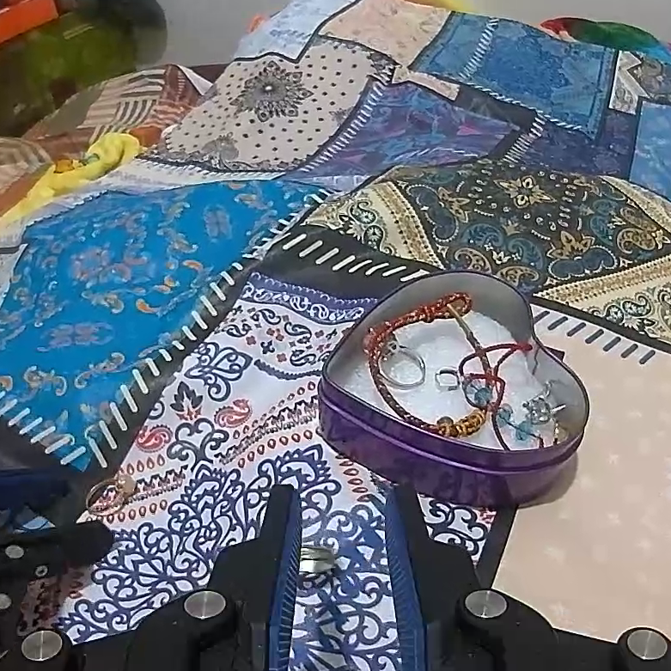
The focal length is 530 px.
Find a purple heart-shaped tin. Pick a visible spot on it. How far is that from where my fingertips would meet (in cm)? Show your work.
Where the fingertips would meet: at (336, 520), depth ≈ 12.9 cm
Purple heart-shaped tin: at (438, 467), depth ≈ 18.1 cm
Ahead = object depth - fingertip depth = 18.1 - 12.9 = 5.2 cm
Right of the fingertips ≈ 3.6 cm
Down from the fingertips ≈ -0.4 cm
Straight-line distance = √(ahead² + right² + down²) = √(5.2² + 3.6² + (-0.4)²) = 6.3 cm
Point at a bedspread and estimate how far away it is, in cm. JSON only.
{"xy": [653, 493], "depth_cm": 18.6}
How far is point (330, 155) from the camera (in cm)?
52.0
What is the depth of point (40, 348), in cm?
25.6
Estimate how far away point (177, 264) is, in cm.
31.7
